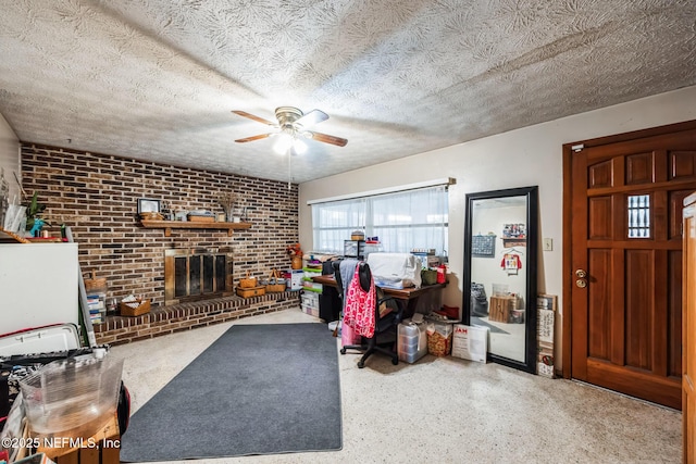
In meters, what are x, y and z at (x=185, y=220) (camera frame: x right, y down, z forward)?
(-2.40, -0.18, 4.21)

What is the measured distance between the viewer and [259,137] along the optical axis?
232 cm

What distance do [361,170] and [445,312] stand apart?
238 cm

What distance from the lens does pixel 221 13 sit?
1.32 metres

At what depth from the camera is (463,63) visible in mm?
1713

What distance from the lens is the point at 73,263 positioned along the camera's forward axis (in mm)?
1958

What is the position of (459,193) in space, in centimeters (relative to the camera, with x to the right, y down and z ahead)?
(128, -44, 326)

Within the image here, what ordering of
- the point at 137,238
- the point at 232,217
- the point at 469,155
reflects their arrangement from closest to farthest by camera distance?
1. the point at 469,155
2. the point at 137,238
3. the point at 232,217

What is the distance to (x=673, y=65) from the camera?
5.72ft

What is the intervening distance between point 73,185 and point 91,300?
1401 mm

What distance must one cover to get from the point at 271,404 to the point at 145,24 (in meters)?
2.49

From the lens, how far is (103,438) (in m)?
0.99

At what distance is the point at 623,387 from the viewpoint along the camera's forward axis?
7.31 ft

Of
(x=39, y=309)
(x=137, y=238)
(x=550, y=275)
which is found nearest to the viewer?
(x=39, y=309)

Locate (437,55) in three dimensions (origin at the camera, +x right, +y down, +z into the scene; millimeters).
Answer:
(514, -1010, 1632)

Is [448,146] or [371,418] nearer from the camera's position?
[371,418]

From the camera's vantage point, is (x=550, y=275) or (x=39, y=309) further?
(x=550, y=275)

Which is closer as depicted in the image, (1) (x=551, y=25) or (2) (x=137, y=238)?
(1) (x=551, y=25)

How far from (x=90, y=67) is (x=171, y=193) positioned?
104 inches

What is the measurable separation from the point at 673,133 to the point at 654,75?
524mm

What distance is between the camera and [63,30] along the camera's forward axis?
1428mm

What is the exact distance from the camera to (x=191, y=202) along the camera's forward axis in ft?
14.3

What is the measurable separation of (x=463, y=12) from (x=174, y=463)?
279 centimetres
